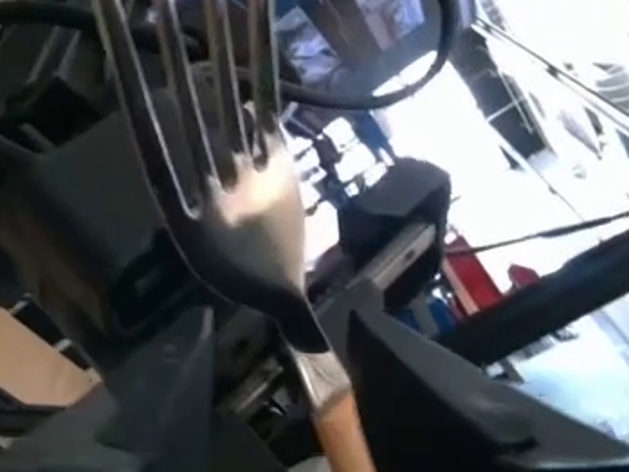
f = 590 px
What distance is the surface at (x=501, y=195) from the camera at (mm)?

about 4794 mm

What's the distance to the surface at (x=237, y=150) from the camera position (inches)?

about 5.1 in

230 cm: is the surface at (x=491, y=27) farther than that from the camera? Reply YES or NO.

YES

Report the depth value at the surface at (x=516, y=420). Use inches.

about 2.7 in

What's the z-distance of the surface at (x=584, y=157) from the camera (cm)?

about 465.4 cm

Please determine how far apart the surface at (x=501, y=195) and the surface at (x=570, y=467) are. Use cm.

about 495.6 cm

